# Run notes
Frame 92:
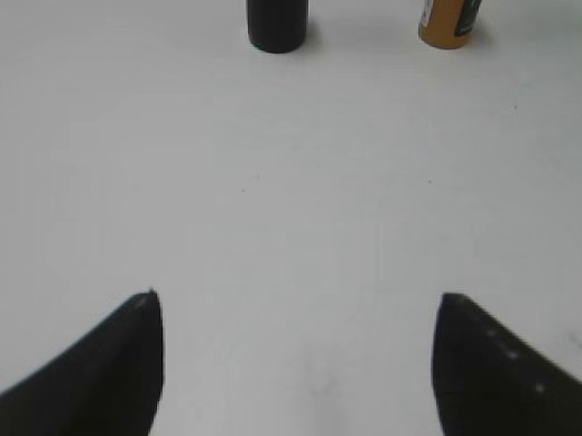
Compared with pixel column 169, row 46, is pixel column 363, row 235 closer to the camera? yes
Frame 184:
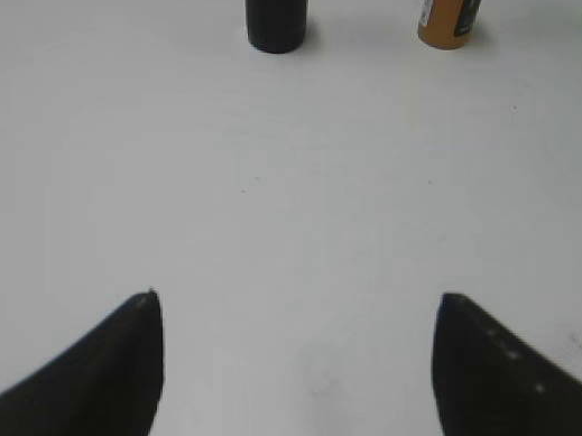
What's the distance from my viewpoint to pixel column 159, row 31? I'd say 57.5 centimeters.
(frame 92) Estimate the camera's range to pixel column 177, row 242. Estimated at 41.4 centimeters.
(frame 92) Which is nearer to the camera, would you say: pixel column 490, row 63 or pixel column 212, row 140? It's pixel column 212, row 140.
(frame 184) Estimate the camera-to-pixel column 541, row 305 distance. It's roughly 39.1 centimeters from the lens.
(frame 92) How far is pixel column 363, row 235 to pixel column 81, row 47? Around 35.4 centimeters.
